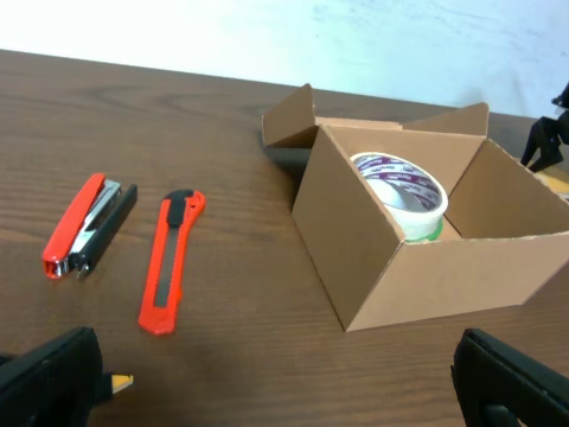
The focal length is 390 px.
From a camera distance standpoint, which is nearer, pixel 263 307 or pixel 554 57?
pixel 263 307

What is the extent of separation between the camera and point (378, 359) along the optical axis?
0.906 feet

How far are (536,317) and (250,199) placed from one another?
28.5 centimetres

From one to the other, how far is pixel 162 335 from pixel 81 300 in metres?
0.060

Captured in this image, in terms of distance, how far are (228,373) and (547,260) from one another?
9.71 inches

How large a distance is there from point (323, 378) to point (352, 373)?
0.023 metres

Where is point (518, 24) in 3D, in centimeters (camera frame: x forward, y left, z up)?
(65.3, -39.4, 31.9)

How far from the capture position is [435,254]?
0.249m

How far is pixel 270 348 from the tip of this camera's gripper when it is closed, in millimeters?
177

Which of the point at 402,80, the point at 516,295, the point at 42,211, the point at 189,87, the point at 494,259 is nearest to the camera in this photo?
the point at 494,259

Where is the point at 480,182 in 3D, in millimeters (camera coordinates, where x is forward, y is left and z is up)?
(388, -196, 31)

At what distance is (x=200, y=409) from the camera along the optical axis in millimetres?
221

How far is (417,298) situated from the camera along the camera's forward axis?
0.287 m

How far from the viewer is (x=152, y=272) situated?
0.917 ft

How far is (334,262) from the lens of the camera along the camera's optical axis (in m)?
0.300

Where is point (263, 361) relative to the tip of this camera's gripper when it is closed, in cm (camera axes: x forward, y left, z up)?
(15.9, 1.1, -6.4)

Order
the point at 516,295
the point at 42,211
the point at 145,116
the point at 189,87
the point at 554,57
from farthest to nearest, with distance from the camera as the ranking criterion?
1. the point at 554,57
2. the point at 189,87
3. the point at 145,116
4. the point at 516,295
5. the point at 42,211

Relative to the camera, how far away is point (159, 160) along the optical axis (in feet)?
1.284

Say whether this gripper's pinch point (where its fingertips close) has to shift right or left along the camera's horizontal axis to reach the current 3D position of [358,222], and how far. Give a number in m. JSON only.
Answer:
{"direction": "right", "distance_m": 0.055}

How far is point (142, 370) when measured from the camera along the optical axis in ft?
0.751

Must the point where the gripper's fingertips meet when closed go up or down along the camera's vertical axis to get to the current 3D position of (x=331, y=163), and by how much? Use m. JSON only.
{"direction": "up", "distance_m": 0.073}

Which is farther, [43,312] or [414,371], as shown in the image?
[414,371]

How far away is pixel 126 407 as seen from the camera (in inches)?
8.32

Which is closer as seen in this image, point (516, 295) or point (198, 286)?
point (198, 286)

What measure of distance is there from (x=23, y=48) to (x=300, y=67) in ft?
1.271

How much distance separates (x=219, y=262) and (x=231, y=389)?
0.103 m

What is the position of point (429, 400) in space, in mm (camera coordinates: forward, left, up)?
(262, -99, -127)
